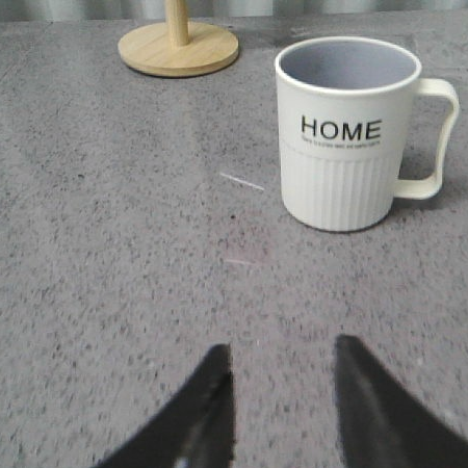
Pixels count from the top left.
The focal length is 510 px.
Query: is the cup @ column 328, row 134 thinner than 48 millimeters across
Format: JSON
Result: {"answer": false}
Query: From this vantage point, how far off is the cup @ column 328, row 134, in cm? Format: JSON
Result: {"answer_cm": 28.3}
